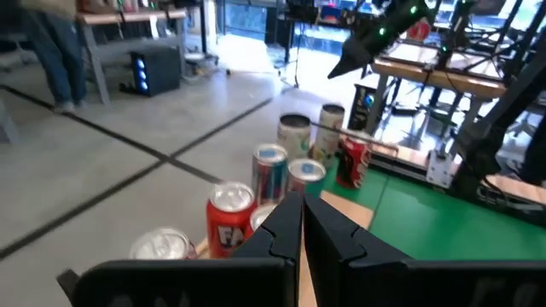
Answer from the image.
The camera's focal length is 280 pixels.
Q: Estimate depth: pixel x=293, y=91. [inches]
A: 136.6 in
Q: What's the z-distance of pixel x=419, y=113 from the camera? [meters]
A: 3.256 m
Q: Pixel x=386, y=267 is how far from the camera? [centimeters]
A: 4.1 cm
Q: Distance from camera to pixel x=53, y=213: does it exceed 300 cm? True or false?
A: false
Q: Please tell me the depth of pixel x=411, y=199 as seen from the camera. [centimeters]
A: 64.5 cm
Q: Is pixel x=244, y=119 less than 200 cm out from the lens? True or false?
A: false
